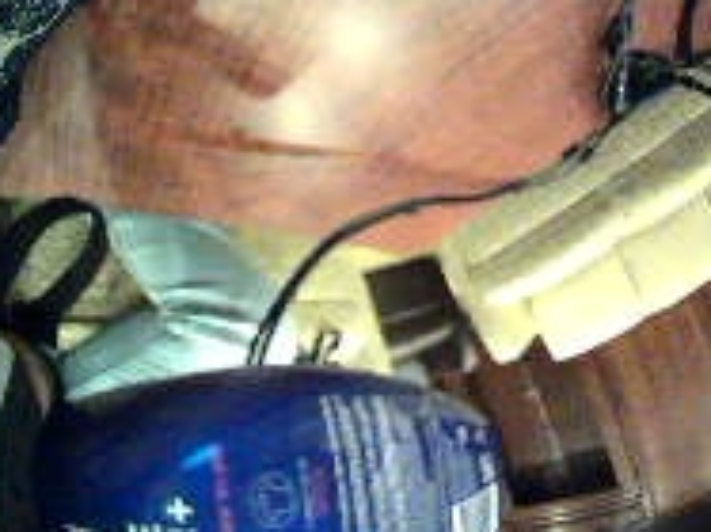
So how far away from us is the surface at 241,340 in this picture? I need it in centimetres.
32.2 centimetres.
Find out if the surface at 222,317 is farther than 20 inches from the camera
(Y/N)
N.
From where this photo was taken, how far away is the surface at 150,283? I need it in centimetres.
31.0 centimetres.
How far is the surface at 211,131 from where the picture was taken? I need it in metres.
0.152 metres.
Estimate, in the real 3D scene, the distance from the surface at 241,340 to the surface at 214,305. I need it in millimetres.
47 millimetres.
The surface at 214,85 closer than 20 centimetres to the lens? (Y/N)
Y.
